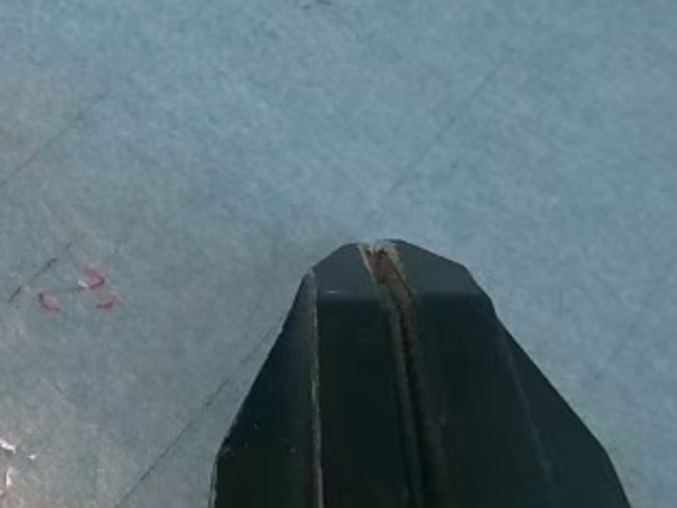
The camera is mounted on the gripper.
Q: Please compare the spot at (519, 255) and the spot at (469, 370) and say which is nearer to the camera.
a: the spot at (469, 370)
b: the spot at (519, 255)
A: a
Q: Please compare the spot at (356, 92) and the spot at (400, 252) and say which is nearer to the camera.
a: the spot at (356, 92)
b: the spot at (400, 252)
A: b
Q: How far does the spot at (634, 274) lie from the point of view of this shot?
a: 0.12 m
b: 0.99 m
c: 0.24 m
d: 0.49 m
A: a
Q: what is distance of the spot at (365, 44) to the camera
a: 0.04 m
b: 0.07 m
c: 0.02 m
d: 0.12 m
A: d
Q: depth of the spot at (87, 170)
a: 0.11 m
b: 0.05 m
A: a
